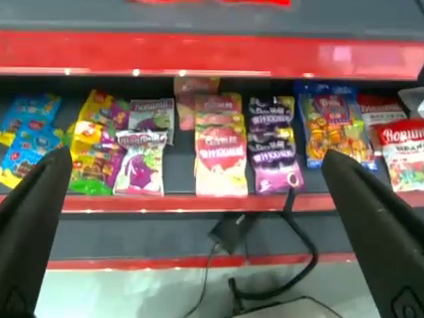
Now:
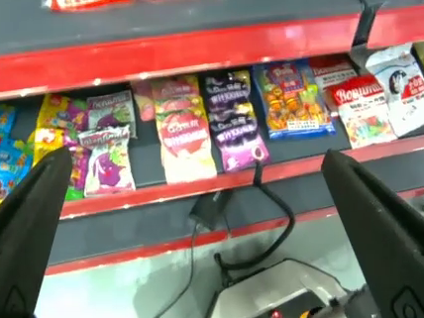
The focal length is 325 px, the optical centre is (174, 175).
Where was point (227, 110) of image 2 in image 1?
[267, 132]
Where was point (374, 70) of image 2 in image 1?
out of view
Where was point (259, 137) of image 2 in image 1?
[296, 163]
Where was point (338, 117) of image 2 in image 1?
[381, 157]
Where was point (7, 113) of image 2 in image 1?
[53, 102]
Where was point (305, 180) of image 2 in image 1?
[334, 220]
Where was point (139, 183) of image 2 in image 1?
[168, 190]
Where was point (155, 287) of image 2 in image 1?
[161, 302]
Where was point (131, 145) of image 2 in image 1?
[166, 151]
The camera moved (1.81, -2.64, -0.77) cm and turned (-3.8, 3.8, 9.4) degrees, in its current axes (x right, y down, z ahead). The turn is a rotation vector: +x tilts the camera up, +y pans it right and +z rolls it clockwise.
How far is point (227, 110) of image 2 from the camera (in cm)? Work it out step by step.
Match in image 1: (267, 132)
Lens distortion: small
Corrected for the turn = (267, 132) rotated by (3.8, -3.8, -9.4) degrees = (235, 98)
Disparity in y = 98 − 110 = -12 px
Pixels from centre = 98 − 175 = -77 px
Depth = (focal length × move down − pixels from centre × move ahead) / disparity = (325 × (-2.64) − (-77) × (-0.77)) / (-12) = (-858 − 59.29) / (-12) = -917.29 / (-12) = 76.4 cm
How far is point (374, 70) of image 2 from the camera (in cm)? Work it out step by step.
Match in image 1: out of view, so can't triangulate
Estimated depth ≈ 79.8 cm
